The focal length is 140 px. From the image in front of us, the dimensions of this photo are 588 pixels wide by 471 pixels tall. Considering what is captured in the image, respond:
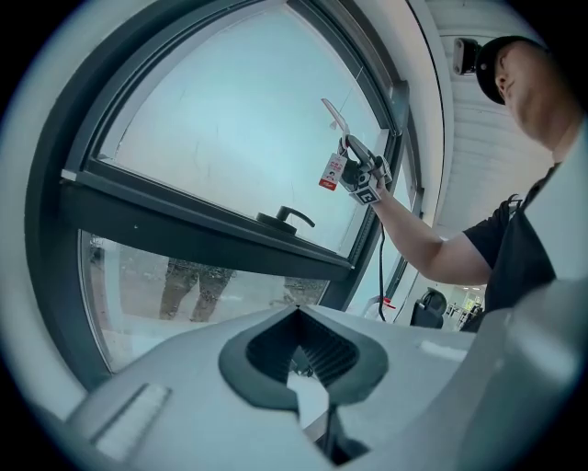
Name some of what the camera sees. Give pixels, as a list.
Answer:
- squeegee (333, 112)

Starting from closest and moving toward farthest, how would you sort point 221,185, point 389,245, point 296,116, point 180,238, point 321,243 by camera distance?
point 180,238 < point 221,185 < point 296,116 < point 321,243 < point 389,245

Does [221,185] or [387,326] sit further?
[221,185]

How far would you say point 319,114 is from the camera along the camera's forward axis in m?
0.35

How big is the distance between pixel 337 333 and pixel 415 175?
91.06 inches

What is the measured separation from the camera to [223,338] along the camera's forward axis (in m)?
0.06

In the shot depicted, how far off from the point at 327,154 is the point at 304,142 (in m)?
0.10

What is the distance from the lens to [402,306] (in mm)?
2089

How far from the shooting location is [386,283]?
5.458ft

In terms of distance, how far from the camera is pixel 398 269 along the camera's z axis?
1703mm

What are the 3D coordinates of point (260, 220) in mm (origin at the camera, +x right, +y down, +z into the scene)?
(-78, -36, 302)

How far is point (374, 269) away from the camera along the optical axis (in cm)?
107.3

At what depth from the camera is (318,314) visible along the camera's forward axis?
0.09 metres

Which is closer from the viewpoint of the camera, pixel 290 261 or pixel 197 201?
pixel 197 201

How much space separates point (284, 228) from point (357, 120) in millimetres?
571

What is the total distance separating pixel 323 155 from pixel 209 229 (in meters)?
0.39

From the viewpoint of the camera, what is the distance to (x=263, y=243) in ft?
0.92

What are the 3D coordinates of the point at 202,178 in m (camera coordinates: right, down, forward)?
(-0.180, -0.111, 0.228)
